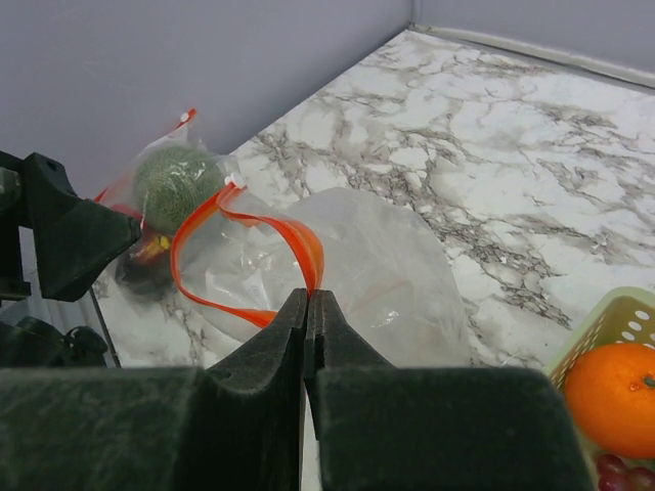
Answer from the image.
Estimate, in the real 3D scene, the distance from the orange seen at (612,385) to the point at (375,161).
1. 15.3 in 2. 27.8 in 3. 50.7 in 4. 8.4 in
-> 1. 15.3 in
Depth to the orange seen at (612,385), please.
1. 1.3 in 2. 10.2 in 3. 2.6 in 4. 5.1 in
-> 2. 10.2 in
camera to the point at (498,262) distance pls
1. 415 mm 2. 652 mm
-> 1. 415 mm
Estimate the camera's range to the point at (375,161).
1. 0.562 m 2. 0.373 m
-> 1. 0.562 m
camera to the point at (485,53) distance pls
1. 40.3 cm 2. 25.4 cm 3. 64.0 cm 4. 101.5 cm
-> 3. 64.0 cm
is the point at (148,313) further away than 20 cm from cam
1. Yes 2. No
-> 1. Yes
